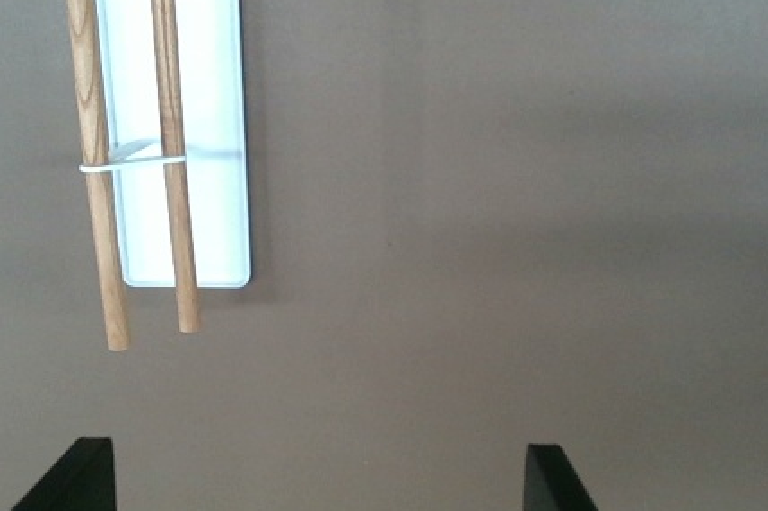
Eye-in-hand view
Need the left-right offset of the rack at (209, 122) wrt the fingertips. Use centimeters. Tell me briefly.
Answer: Around 11.0 centimeters to the left.
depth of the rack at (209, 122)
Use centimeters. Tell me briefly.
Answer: 53.4 centimeters from the camera.
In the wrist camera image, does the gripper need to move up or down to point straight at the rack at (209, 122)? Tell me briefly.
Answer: Up, in the image.
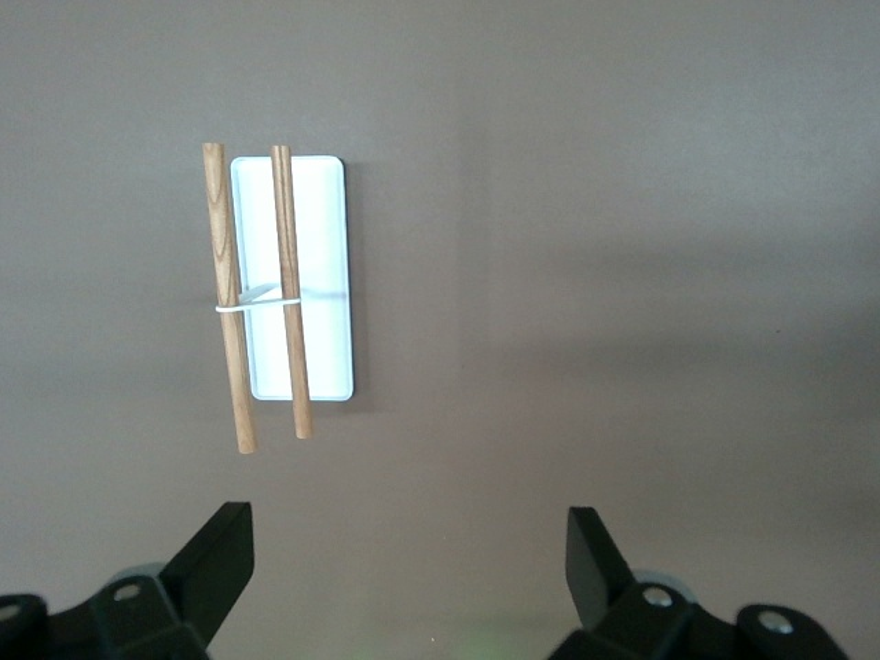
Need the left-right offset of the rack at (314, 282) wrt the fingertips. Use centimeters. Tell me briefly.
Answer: Around 11.8 centimeters to the left.
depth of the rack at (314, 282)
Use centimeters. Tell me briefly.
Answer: 52.1 centimeters from the camera.
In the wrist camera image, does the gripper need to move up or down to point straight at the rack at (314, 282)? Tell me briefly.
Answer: Up, in the image.
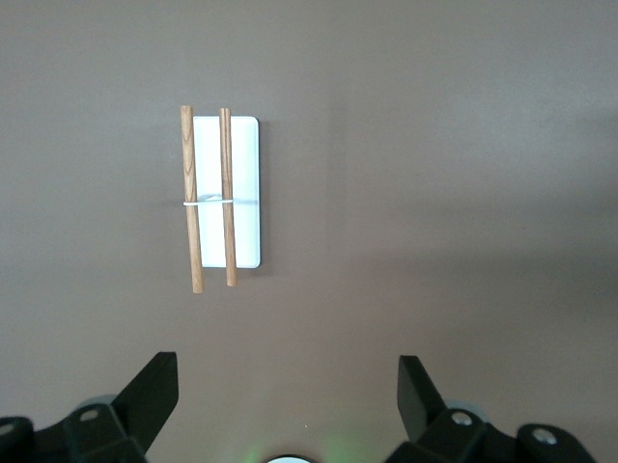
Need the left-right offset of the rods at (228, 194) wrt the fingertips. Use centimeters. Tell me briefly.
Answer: Around 10.2 centimeters to the left.
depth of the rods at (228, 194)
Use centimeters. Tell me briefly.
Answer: 49.8 centimeters from the camera.
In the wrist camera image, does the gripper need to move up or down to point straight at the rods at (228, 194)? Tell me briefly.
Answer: Up, in the image.
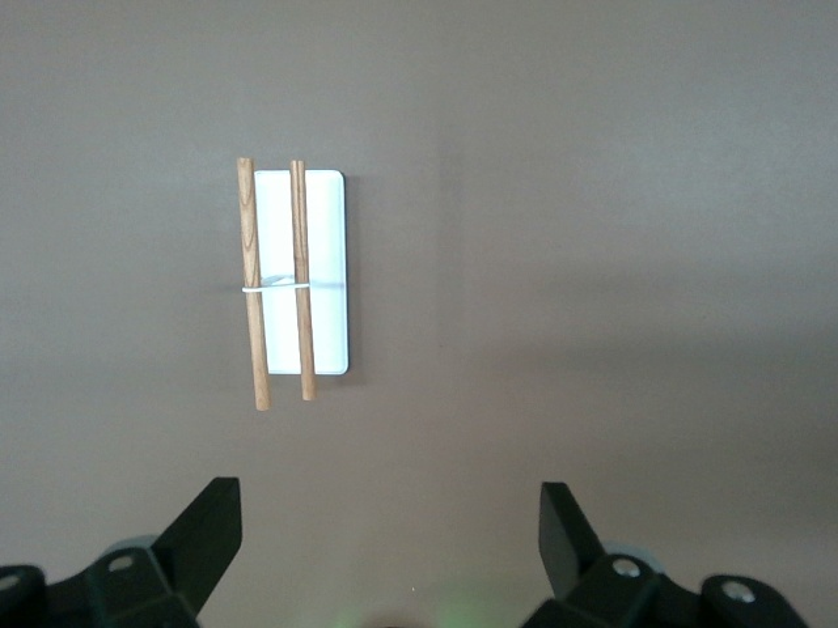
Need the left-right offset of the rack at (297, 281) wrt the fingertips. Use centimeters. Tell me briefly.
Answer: Around 11.3 centimeters to the left.
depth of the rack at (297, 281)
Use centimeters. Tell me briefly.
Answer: 49.9 centimeters from the camera.
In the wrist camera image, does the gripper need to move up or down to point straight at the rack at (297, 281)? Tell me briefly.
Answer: Up, in the image.
